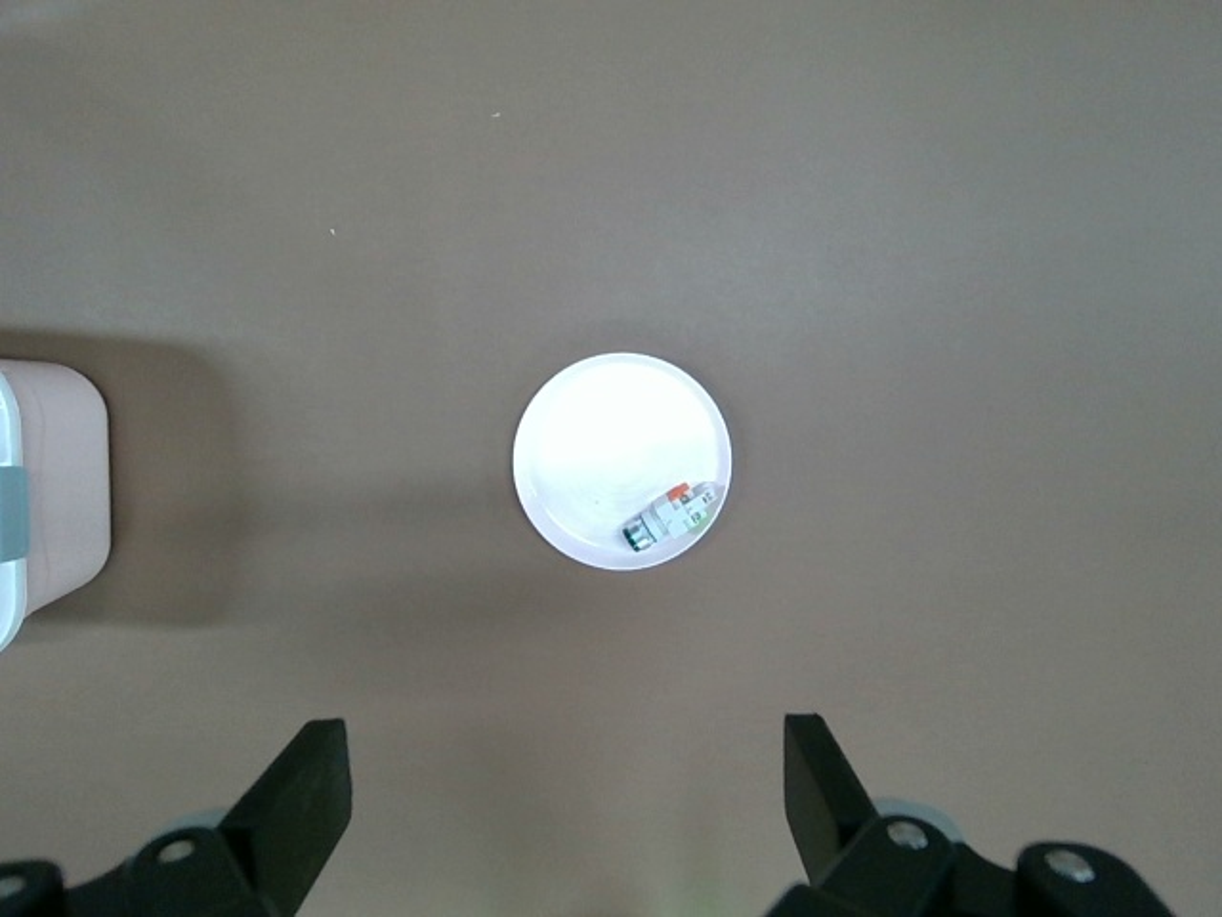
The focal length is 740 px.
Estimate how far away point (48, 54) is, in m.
0.60
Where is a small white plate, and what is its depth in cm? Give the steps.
Pixel: (621, 428)
Edges: (514, 462), (730, 462)
Apparent size = 730 - 514 = 216 px
True size ≈ 18.3 cm
Depth = focal length × true size / apparent size = 740 × 18.3 / 216 = 62.7 cm
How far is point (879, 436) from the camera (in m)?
0.64
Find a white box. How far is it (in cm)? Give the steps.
Pixel: (52, 411)
Edges: (55, 365), (55, 598)
Apparent size = 598 - 365 = 233 px
True size ≈ 18.6 cm
Depth = focal length × true size / apparent size = 740 × 18.6 / 233 = 59.1 cm
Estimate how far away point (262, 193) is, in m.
0.61
